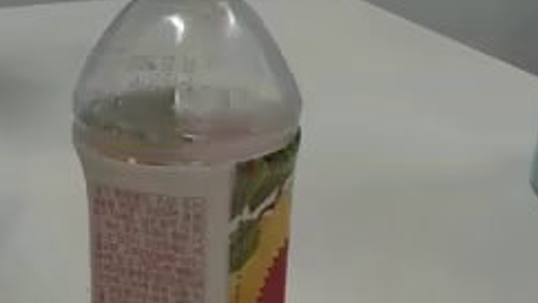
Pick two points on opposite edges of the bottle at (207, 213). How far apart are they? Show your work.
Physical size ~ 5.8 cm
Edges: (89, 213), (288, 213)
Size in the image = 288 - 89 = 199 px
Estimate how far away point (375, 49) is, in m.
0.83
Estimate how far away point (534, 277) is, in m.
0.45
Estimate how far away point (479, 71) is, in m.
0.77
